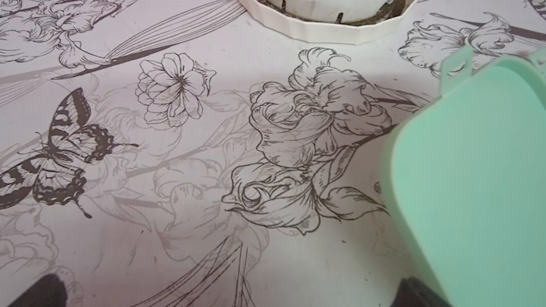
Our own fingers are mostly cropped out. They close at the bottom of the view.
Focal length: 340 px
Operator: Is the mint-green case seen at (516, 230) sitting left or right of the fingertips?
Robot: Right
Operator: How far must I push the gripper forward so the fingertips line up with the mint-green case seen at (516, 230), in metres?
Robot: 0.043 m
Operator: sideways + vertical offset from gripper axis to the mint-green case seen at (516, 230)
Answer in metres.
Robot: Right 0.120 m, down 0.021 m
